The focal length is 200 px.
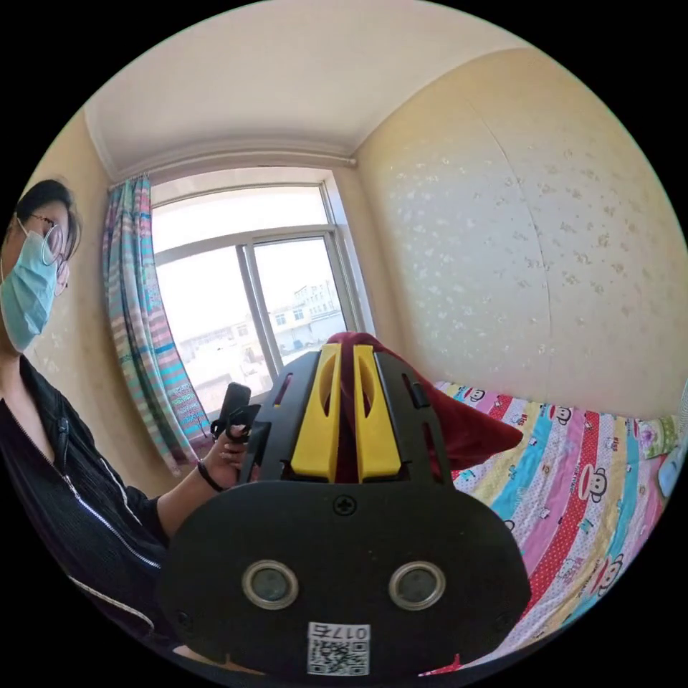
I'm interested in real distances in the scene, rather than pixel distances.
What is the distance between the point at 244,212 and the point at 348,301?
1.27 meters

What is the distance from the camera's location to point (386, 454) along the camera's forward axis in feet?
0.21

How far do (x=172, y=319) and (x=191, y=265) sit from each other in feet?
1.43

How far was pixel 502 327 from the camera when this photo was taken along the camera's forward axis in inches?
41.67

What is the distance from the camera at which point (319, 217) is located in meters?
1.72

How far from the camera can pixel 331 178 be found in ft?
4.92

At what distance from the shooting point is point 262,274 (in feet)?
4.89

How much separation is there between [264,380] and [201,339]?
0.59 metres

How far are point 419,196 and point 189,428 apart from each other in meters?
2.36

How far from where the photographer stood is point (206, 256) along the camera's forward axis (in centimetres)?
123.7

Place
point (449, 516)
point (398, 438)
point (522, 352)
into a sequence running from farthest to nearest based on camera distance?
point (522, 352) > point (398, 438) > point (449, 516)

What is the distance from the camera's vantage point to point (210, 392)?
1.30 meters

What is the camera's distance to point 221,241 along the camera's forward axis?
1.28 metres

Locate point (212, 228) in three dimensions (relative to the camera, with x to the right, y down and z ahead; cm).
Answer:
(-109.5, -100.6, 125.7)

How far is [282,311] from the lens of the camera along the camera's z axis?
5.218 ft

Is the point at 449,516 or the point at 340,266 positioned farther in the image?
the point at 340,266

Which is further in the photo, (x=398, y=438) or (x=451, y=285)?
(x=451, y=285)

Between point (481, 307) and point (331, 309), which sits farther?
point (331, 309)

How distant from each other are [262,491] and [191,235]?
75.36 inches

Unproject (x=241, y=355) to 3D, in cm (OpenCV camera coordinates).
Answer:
(-79.9, 3.6, 141.9)

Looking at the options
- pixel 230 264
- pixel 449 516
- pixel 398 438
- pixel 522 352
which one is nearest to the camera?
pixel 449 516

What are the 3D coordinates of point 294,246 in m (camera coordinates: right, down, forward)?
(-0.455, -0.935, 1.614)

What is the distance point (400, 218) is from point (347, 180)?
0.72 meters
